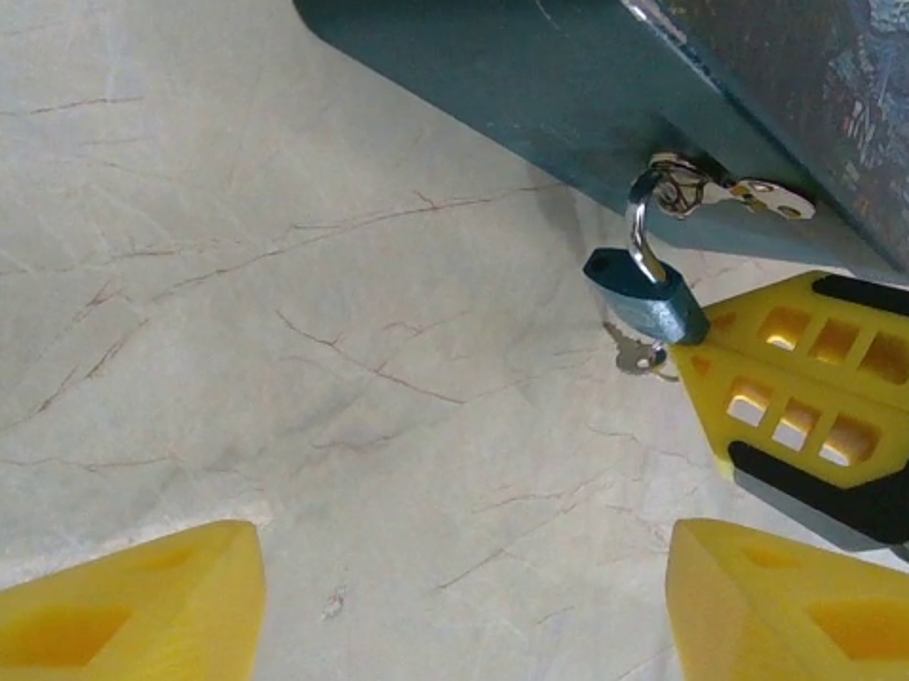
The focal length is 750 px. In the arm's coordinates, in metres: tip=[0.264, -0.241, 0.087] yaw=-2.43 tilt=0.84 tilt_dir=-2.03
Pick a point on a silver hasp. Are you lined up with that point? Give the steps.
Silver hasp: at (727, 191)
Where the gripper would land if it went straight down: (198, 425)
Gap right in the image ≈ 0.086 m
Gap up in the image ≈ 0.042 m
Image right, in the arm's axes = (cos(yaw), sin(yaw)) = (cos(-2.43), sin(-2.43)) = (-0.757, -0.653)
Image up, in the arm's axes = (-sin(yaw), cos(yaw)) = (0.653, -0.757)
Move = gap right * image right + gap up * image up = 0.086 * (-0.757, -0.653) + 0.042 * (0.653, -0.757) = (-0.038, -0.088) m
Goal = tip + move = (0.264, -0.241) + (-0.038, -0.088) = (0.226, -0.329) m
Distance to move = sqrt((-0.038)^2 + (-0.088)^2) = 0.096 m
Lined up (within 0.02 m)? 0.096 >= 0.02, so no
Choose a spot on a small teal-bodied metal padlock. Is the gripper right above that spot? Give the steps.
Small teal-bodied metal padlock: at (645, 299)
Where the gripper would land if it went straight down: (198, 425)
Gap right in the image ≈ 0.085 m
Gap up in the image ≈ 0.018 m
Image right, in the arm's axes = (cos(yaw), sin(yaw)) = (cos(-2.43), sin(-2.43)) = (-0.757, -0.653)
Image up, in the arm's axes = (-sin(yaw), cos(yaw)) = (0.653, -0.757)
Move = gap right * image right + gap up * image up = 0.085 * (-0.757, -0.653) + 0.018 * (0.653, -0.757) = (-0.053, -0.069) m
Goal = tip + move = (0.264, -0.241) + (-0.053, -0.069) = (0.211, -0.310) m
Distance to move = sqrt((-0.053)^2 + (-0.069)^2) = 0.087 m
Lined up (within 0.02 m)? 0.087 >= 0.02, so no
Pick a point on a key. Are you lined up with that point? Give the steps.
Key: at (632, 360)
Where the gripper would land if it went straight down: (198, 425)
Gap right in the image ≈ 0.144 m
Gap up in the image ≈ -0.016 m, ignoring height (the point only appears above the landing spot because of the viewpoint)
Image right, in the arm's axes = (cos(yaw), sin(yaw)) = (cos(-2.43), sin(-2.43)) = (-0.757, -0.653)
Image up, in the arm's axes = (-sin(yaw), cos(yaw)) = (0.653, -0.757)
Move = gap right * image right + gap up * image up = 0.144 * (-0.757, -0.653) + (-0.016) * (0.653, -0.757) = (-0.119, -0.082) m
Goal = tip + move = (0.264, -0.241) + (-0.119, -0.082) = (0.145, -0.323) m
Distance to move = sqrt((-0.119)^2 + (-0.082)^2) = 0.145 m
Lined up (within 0.02 m)? 0.145 >= 0.02, so no
